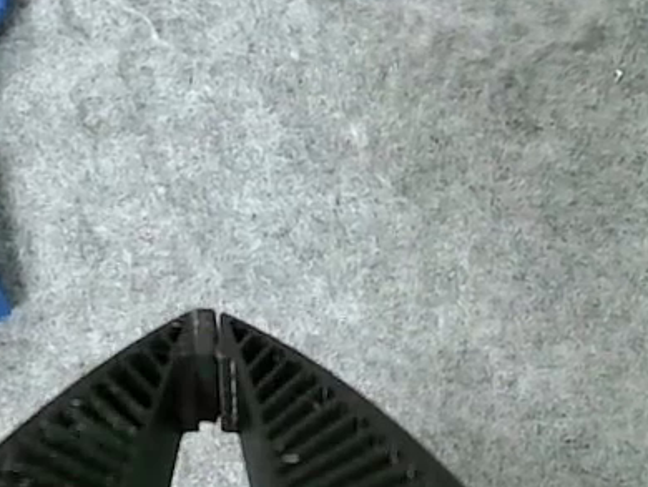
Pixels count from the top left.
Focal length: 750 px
- How far is pixel [387, 432] from where the picture was taken?
- Roughly 99 mm
- How far from the camera would you say pixel [211, 238] is?
- Roughly 223 mm
- distance camera pixel [419, 7]
- Roughly 221 mm
- i need the depth for pixel [486, 384]
- Roughly 234 mm
